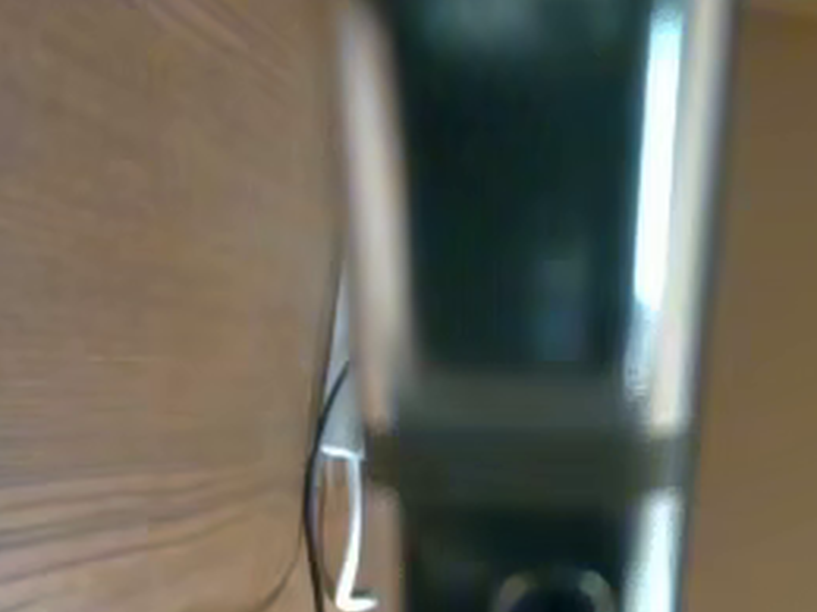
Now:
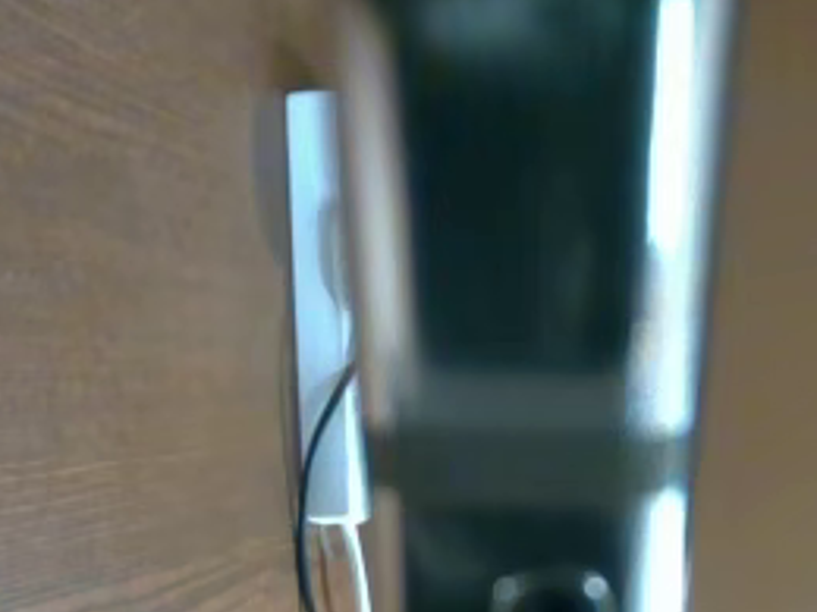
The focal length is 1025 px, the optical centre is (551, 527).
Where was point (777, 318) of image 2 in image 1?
[777, 342]
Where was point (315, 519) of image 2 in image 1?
[327, 449]
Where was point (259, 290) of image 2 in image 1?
[320, 221]
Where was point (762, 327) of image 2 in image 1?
[760, 348]
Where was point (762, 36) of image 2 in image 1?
[815, 71]
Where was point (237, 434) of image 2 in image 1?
[277, 354]
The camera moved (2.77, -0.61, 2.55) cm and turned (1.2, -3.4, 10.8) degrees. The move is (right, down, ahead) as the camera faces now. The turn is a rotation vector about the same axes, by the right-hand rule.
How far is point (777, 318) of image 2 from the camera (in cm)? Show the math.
Match in image 1: (777, 342)
Lens distortion: small
Without the rotation = (777, 342) rotated by (-1.2, 3.4, -10.8) degrees = (803, 316)
Shift in x = 803 − 777 = 26 px
Pixels from centre = 803 − 551 = 252 px
Depth = (focal length × move right − pixels from centre × move ahead) ÷ shift = (1025 × 2.77 − 252 × 2.55) ÷ 26 = (2839.25 − 642.6) ÷ 26 = 2196.65 ÷ 26 = 84.5 cm
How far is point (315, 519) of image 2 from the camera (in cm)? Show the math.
Match in image 1: (327, 449)
Lens distortion: small
Without the rotation = (327, 449) rotated by (-1.2, 3.4, -10.8) degrees = (381, 508)
Shift in x = 381 − 315 = 66 px
Pixels from centre = 381 − 551 = -170 px
Depth = (focal length × move right − pixels from centre × move ahead) ÷ shift = (1025 × 2.77 − (-170) × 2.55) ÷ 66 = (2839.25 − (-433.5)) ÷ 66 = 3272.75 ÷ 66 = 49.6 cm
